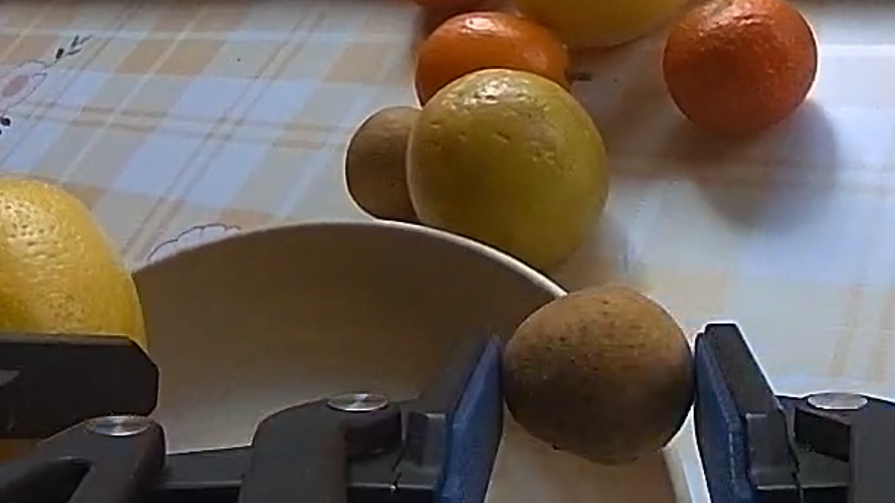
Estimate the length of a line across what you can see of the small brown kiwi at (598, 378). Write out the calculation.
Physical span ≈ 2.2 cm
Edges: (598, 287), (598, 462)
Apparent span = 462 − 287 = 175 px
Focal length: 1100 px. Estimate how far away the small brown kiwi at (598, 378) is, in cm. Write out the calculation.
Depth = focal length × physical span / apparent span = 1100 × 2.2 / 175 = 13.8 cm
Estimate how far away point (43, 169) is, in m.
0.357
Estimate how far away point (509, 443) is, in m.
0.216
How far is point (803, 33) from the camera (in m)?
0.265
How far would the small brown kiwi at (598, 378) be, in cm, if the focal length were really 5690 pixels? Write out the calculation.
Depth = focal length × physical span / apparent span = 5690 × 2.2 / 175 = 71.5 cm
